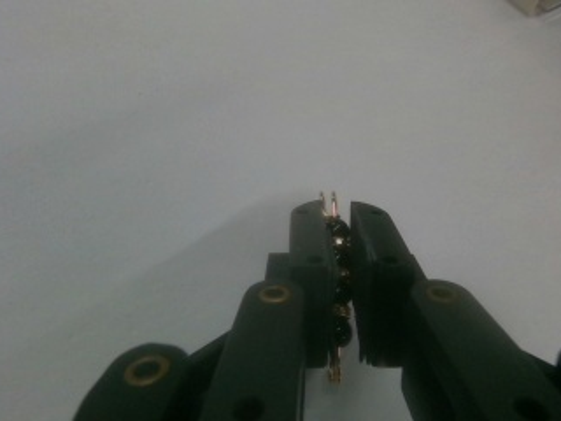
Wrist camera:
Along the camera's viewing axis, the point at x=46, y=41 is 14.7 centimeters out.
The point at x=176, y=274 has a depth from the camera of 11.2 centimeters.
In this image, the depth of the point at x=204, y=39 is roughly 16.7 centimeters.
From the point at x=176, y=274 to the point at x=319, y=309 it is 5.1 centimeters.
Looking through the camera, the point at x=146, y=283 is about 10.9 centimeters away.
The z-distance from the camera to the point at x=228, y=188 is 13.0 centimeters.
